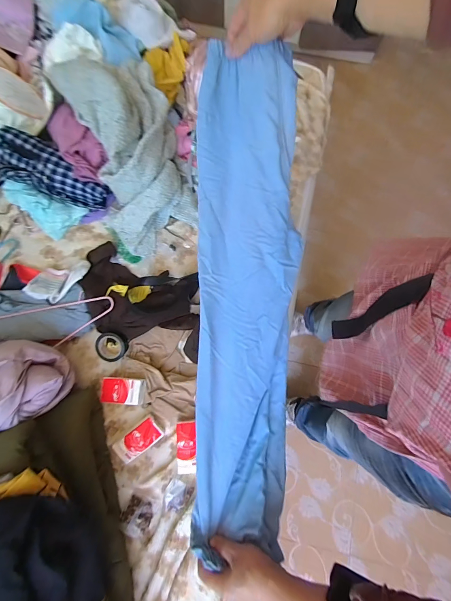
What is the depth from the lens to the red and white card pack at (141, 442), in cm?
66.0
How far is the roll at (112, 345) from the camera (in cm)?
71.9
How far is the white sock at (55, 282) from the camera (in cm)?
74.6
